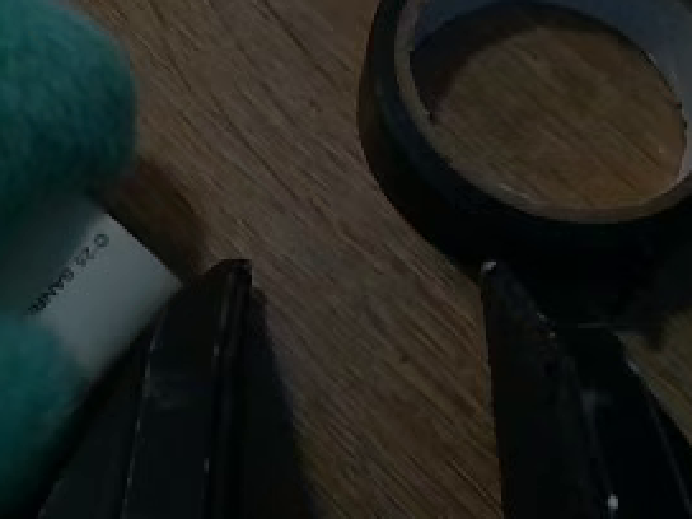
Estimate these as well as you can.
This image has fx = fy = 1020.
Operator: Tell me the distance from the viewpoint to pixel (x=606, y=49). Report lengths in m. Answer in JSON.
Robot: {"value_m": 0.136}
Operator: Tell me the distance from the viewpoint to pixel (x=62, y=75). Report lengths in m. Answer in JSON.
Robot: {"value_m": 0.093}
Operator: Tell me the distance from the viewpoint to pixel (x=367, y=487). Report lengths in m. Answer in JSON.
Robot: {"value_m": 0.110}
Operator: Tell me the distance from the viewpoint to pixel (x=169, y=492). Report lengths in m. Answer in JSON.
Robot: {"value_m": 0.074}
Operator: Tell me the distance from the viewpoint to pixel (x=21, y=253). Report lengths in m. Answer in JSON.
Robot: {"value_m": 0.093}
